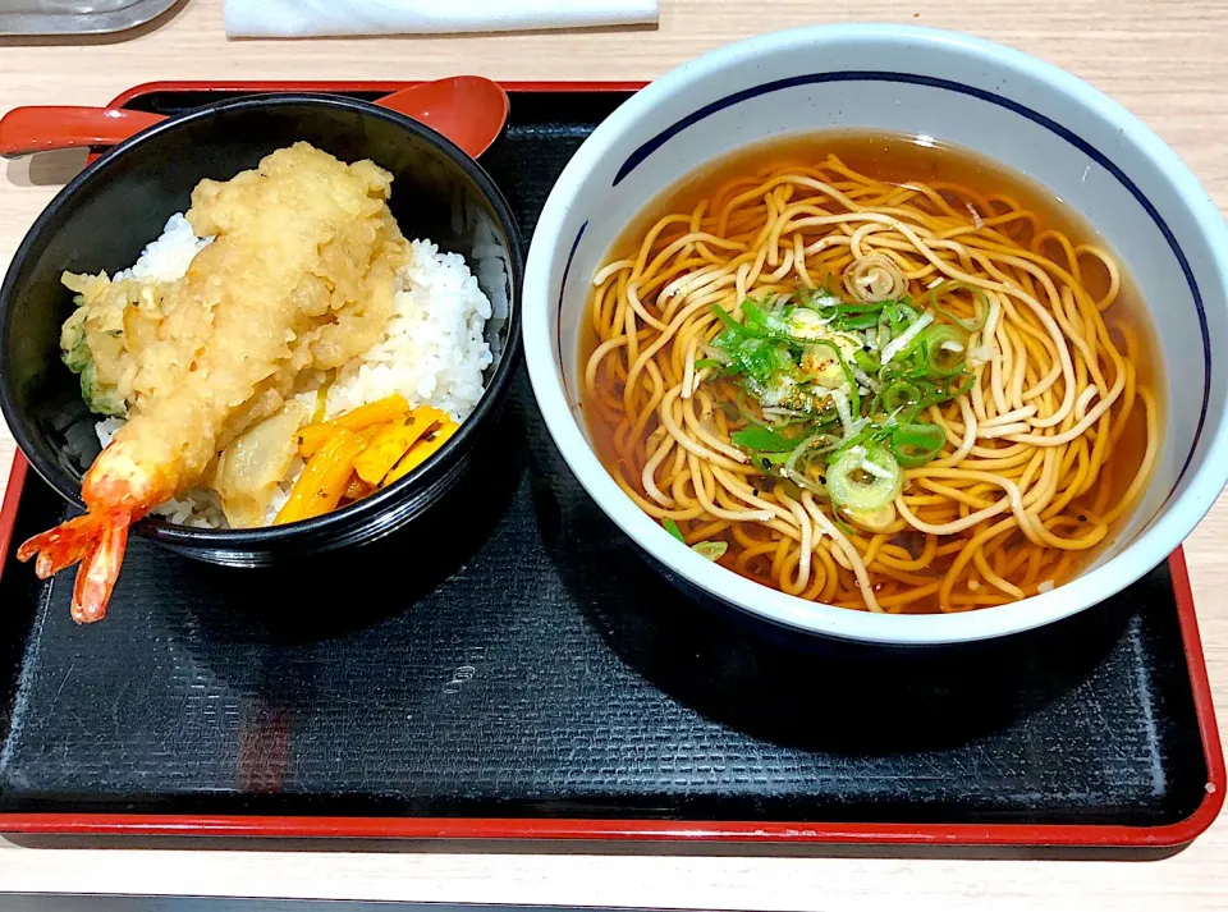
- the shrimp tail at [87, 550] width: 0.029 m.
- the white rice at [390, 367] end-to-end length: 0.128 m.
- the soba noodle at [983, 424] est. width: 0.173 m.
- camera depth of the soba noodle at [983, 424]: 0.427 m.
